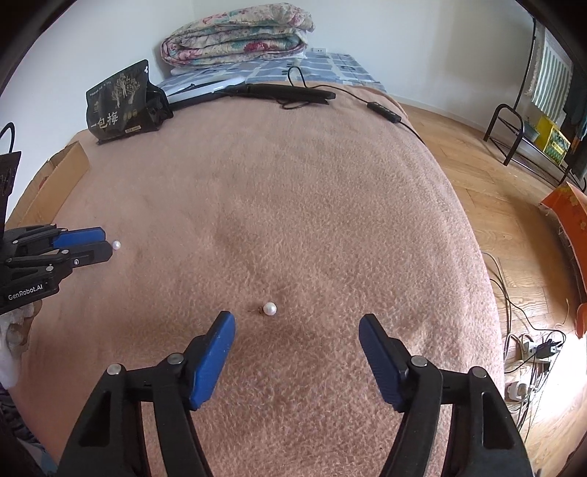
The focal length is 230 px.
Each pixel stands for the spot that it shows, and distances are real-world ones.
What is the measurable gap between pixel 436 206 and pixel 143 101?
484 millimetres

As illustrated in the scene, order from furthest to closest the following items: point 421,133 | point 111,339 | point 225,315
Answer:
point 421,133 > point 111,339 > point 225,315

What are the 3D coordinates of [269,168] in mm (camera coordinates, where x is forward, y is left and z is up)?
(222, 26, 89)

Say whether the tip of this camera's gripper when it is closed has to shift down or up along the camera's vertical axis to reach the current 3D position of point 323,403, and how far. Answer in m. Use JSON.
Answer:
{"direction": "down", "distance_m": 0.050}

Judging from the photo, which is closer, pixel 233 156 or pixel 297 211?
pixel 297 211

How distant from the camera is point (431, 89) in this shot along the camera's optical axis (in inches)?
42.49

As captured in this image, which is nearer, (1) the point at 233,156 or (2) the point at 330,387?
(2) the point at 330,387

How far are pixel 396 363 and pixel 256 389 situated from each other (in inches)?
3.32

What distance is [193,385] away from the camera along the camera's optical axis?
6.0 centimetres

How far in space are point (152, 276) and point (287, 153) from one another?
0.615 feet

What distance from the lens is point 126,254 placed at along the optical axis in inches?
6.62

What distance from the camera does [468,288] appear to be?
0.149 meters

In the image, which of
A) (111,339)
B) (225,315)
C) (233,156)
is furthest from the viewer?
(233,156)

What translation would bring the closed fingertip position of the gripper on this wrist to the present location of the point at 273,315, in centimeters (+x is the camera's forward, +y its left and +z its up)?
(1.2, 1.5, -0.3)

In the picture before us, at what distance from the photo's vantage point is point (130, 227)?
0.608ft

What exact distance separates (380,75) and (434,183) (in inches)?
59.07

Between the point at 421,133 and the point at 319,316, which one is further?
the point at 421,133

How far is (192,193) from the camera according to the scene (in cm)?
20.5

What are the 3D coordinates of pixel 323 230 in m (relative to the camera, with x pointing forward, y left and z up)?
(0.178, -0.023, 0.019)

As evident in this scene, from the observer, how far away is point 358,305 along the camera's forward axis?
145mm

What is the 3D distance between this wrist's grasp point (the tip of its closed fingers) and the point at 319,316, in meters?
0.019

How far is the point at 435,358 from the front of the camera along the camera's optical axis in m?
0.121

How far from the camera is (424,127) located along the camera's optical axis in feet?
3.391

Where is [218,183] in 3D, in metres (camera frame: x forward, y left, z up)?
(0.212, 0.077, 0.072)

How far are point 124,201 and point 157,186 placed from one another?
50 mm

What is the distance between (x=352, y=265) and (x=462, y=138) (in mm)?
1566

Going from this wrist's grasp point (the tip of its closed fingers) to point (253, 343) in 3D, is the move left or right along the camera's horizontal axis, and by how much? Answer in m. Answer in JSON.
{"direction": "left", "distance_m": 0.027}
